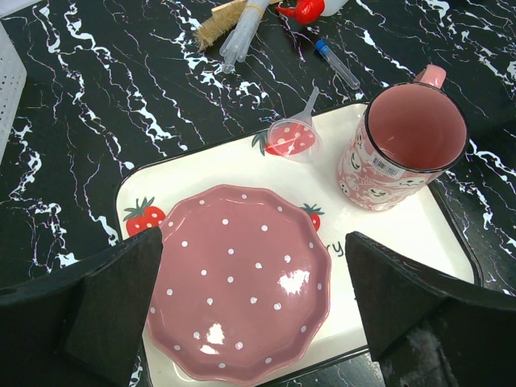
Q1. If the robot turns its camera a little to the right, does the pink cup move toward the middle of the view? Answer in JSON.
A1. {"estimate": "yes"}

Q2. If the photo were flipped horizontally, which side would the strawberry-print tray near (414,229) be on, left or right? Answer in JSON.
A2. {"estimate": "left"}

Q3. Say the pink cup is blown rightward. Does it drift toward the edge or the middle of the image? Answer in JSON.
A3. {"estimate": "the edge"}

